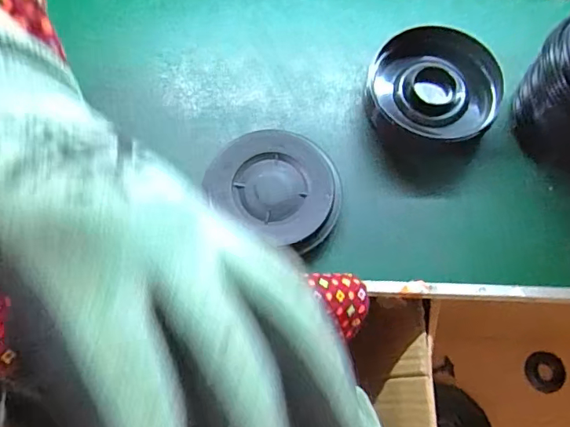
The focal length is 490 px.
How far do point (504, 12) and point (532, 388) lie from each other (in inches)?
22.91

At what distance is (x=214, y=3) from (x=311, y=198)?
0.850ft

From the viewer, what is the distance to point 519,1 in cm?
53.9

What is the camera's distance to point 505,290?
16.96 inches

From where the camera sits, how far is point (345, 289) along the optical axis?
1.207 ft

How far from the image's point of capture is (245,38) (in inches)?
20.34

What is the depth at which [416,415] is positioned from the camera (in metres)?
0.430

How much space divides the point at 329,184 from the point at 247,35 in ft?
0.650

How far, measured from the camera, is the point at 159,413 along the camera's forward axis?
0.302 ft

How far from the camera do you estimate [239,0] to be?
0.537 metres

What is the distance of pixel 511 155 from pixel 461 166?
0.052 meters

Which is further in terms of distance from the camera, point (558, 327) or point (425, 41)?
point (558, 327)

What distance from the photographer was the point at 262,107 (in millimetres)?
492

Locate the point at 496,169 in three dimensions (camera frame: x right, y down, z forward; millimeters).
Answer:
(202, -42, 471)

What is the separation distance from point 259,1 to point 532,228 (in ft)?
1.195

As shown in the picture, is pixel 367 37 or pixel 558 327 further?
pixel 558 327

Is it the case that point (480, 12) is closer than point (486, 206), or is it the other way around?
point (486, 206)

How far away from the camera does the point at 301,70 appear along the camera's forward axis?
502 mm

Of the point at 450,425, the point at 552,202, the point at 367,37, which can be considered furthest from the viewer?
the point at 450,425

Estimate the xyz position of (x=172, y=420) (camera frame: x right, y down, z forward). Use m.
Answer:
(-0.021, 0.039, 0.093)

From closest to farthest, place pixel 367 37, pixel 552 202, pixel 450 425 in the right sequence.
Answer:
1. pixel 552 202
2. pixel 367 37
3. pixel 450 425

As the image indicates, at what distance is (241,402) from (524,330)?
31.94 inches

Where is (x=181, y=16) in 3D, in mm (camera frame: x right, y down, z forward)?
(-111, -212, 530)
